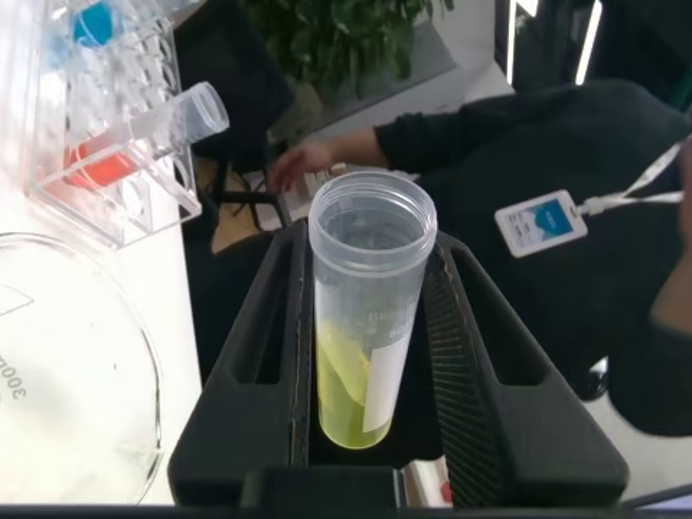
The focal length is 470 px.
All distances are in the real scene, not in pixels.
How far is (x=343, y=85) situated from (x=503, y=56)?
1734mm

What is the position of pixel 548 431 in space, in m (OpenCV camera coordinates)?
(0.033, 0.028, 0.076)

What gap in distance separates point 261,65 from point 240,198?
36.7 centimetres

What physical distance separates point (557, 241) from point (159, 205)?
1.444 feet

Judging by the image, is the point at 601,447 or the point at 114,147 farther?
the point at 114,147

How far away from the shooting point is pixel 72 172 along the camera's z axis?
27.6 cm

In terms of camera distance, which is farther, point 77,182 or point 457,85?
point 457,85

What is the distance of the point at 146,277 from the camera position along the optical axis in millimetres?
369

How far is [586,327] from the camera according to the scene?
53.0cm

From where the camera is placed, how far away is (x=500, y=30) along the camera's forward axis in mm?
3991

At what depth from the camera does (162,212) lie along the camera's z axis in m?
0.44

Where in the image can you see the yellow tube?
(364,325)

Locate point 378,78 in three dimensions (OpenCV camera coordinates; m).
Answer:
(0.214, -1.209, 3.148)

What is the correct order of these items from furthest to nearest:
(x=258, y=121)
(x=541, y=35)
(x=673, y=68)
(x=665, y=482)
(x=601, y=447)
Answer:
(x=541, y=35) → (x=673, y=68) → (x=665, y=482) → (x=258, y=121) → (x=601, y=447)

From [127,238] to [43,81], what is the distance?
129 millimetres

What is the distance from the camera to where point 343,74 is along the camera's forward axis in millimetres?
2931

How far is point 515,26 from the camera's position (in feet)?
13.33

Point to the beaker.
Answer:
(18,376)

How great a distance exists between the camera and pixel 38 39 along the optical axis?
1.152 ft
